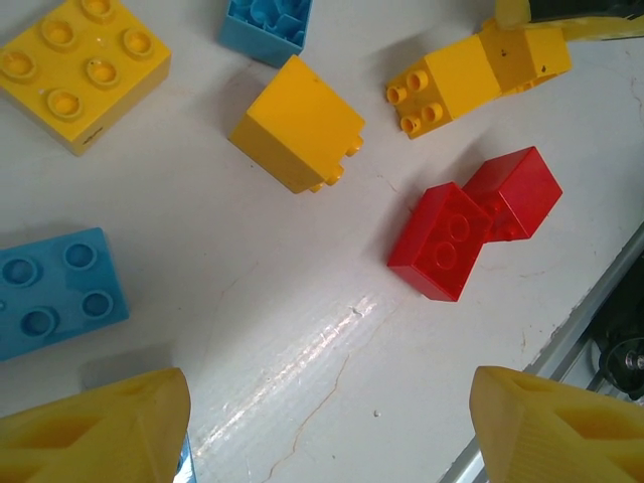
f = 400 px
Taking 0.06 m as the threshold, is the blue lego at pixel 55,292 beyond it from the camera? yes
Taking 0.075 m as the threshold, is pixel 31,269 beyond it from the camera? yes
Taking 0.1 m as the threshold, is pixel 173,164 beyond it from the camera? yes
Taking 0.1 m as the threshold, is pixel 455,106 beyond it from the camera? yes
